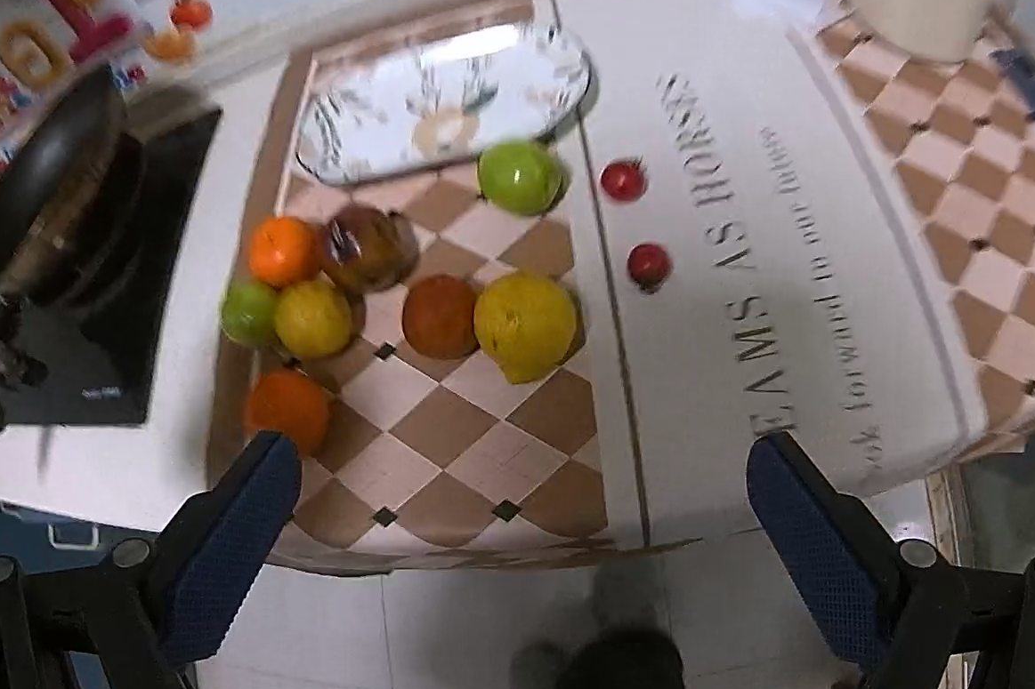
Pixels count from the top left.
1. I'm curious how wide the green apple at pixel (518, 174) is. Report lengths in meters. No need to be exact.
0.06 m.
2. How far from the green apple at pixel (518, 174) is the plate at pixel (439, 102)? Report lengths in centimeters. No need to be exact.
16 cm.
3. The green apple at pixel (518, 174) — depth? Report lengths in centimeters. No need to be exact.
38 cm.
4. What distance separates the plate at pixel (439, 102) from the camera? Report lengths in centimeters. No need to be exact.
49 cm.
